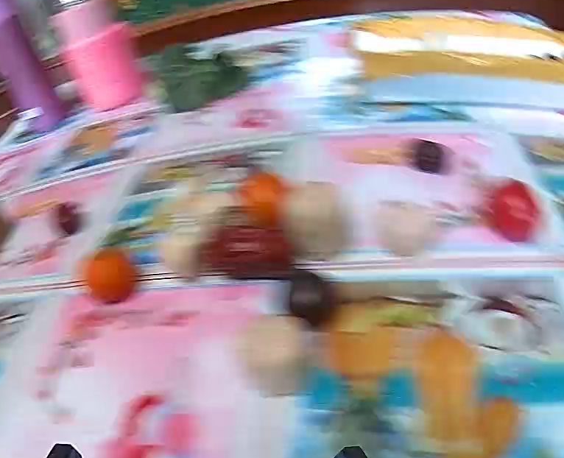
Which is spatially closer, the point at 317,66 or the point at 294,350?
the point at 294,350

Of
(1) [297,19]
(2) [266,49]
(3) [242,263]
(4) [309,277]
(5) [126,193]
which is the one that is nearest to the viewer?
(4) [309,277]

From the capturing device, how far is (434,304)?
0.640 feet

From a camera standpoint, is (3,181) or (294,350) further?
(3,181)

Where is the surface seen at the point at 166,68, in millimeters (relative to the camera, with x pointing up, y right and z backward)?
(174, -113, -447)

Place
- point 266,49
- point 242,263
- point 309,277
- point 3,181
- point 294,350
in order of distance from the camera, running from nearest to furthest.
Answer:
point 294,350, point 309,277, point 242,263, point 3,181, point 266,49

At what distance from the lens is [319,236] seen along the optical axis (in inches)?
8.65

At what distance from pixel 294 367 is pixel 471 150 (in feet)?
0.714

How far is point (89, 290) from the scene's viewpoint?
224mm

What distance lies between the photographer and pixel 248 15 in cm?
124.2

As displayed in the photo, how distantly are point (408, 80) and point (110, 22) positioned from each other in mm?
354

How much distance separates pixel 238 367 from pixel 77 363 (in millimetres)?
85

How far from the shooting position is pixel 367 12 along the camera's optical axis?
3.954 feet

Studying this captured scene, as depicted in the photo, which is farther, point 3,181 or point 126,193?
point 3,181

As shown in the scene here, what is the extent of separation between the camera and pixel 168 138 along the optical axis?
0.404 m

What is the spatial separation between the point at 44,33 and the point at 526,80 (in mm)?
1550

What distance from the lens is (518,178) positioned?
265 mm

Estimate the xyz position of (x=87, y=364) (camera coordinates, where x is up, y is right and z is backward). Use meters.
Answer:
(-0.064, -0.095, -0.198)

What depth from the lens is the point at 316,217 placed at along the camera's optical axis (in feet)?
0.711

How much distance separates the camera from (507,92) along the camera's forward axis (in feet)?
1.115

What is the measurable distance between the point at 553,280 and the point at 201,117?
34.0cm

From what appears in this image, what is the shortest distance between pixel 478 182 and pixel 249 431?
0.675 ft

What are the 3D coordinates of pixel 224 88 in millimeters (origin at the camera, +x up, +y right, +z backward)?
(152, -56, -467)
